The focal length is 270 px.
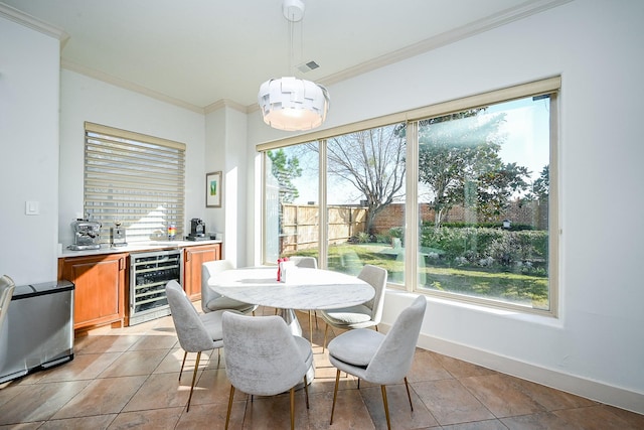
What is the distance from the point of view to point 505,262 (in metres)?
2.43

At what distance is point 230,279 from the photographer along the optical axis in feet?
7.27

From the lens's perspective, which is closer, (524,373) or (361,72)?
(524,373)

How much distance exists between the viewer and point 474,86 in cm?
243

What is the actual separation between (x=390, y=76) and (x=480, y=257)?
207 cm

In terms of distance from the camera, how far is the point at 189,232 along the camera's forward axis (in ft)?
13.9

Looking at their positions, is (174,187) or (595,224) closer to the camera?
(595,224)

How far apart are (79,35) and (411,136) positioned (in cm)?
339

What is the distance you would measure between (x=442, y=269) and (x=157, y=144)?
4079 mm

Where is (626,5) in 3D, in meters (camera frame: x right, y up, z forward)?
(2.11, 1.45, 1.88)

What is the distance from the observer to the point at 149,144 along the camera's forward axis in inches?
152

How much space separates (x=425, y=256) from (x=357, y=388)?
1421 millimetres

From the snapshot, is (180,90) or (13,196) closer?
(13,196)

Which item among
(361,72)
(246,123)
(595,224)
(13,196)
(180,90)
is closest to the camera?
(595,224)

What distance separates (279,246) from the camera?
416cm

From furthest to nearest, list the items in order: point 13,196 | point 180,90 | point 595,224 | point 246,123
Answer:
point 246,123 → point 180,90 → point 13,196 → point 595,224

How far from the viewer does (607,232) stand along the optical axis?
1923 millimetres

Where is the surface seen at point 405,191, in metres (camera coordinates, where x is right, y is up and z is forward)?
(0.90, 0.25, 2.93)

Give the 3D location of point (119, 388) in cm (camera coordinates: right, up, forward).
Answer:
(-152, -129, 202)

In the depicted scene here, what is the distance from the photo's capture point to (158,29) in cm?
251

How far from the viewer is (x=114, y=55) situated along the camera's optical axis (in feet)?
9.58

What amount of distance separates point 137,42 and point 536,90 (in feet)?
12.0

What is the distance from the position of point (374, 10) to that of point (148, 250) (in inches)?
137
